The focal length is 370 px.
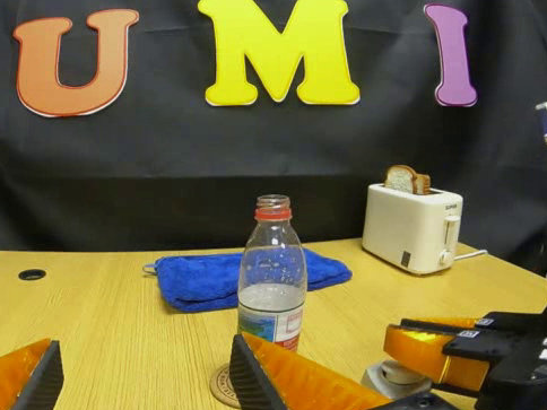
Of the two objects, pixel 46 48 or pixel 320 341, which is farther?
pixel 46 48

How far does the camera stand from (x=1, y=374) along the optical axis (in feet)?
0.284

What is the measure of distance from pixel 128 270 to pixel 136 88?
16.33 inches

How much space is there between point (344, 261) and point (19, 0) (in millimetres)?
982

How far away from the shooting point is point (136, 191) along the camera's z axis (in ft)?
2.241

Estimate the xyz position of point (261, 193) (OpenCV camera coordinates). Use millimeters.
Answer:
(-24, -26, 739)

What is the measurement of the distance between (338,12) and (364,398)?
2.755ft

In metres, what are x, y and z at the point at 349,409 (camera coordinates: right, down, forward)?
(0.030, 0.070, 0.095)

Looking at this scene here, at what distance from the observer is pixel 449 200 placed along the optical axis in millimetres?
599

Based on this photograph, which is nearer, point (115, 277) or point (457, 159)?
point (115, 277)

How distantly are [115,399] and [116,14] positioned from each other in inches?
31.66

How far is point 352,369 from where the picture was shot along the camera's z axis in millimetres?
358

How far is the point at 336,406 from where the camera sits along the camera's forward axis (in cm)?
9.7

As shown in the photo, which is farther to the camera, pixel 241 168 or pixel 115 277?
pixel 241 168

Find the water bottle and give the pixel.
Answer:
(272, 285)

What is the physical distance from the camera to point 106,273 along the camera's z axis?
57.4cm

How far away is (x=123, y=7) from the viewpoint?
0.637 m

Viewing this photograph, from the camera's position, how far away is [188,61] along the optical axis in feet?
2.217

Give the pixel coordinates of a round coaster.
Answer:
(225, 387)
